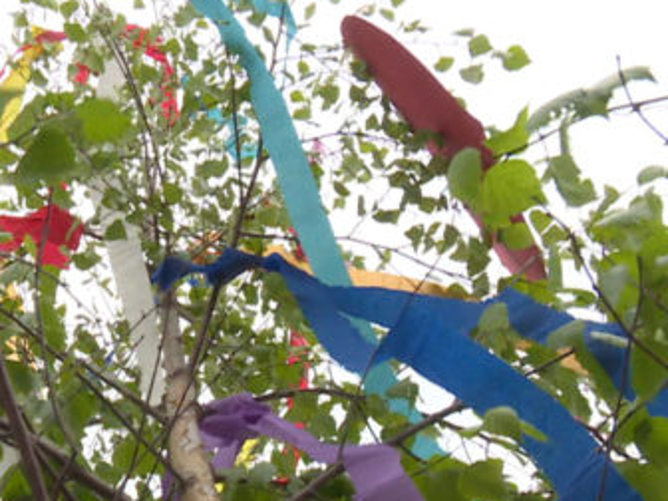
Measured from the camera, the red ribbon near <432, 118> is 1.4 metres away.
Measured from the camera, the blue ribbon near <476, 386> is 1.0 metres away.
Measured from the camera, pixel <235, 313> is 1.7 metres away.
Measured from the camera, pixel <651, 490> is 1.0 metres away.
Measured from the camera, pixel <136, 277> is 1.5 metres away.
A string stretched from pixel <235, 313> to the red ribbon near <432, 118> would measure 0.4 metres.
